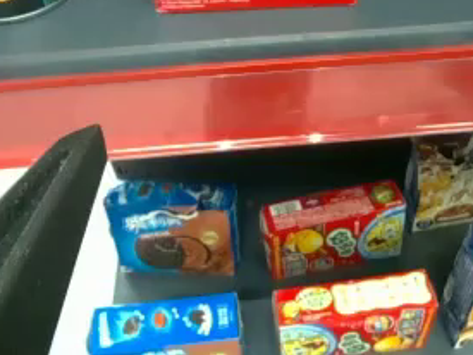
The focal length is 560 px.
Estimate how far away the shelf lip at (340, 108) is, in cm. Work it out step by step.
Real size ≈ 3.9 cm
Edges: (336, 55), (343, 139)
Size in the image = √((343 − 336)² + (139 − 55)²) = 84 px
Distance = focal length × real size / size in the image = 560 × 3.9 / 84 = 26.0 cm
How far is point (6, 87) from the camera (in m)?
0.24
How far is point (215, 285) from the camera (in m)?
0.62
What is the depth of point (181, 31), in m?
0.26
